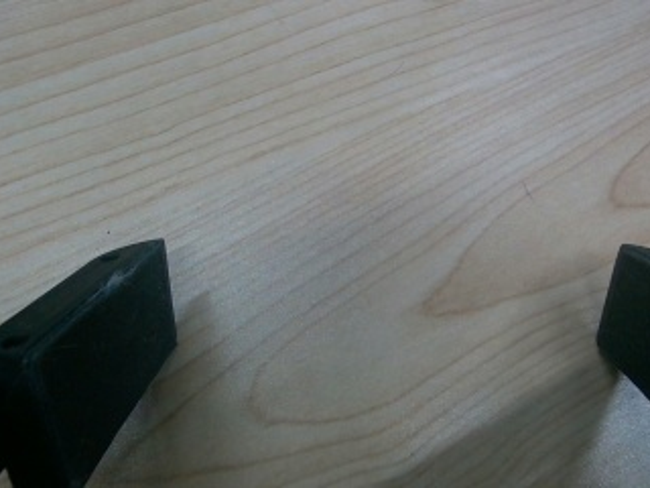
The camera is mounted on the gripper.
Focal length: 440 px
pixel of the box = not visible
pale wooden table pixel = [352, 133]
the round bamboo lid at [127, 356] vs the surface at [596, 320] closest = round bamboo lid not visible
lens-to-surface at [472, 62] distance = 132 millimeters
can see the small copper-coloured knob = no
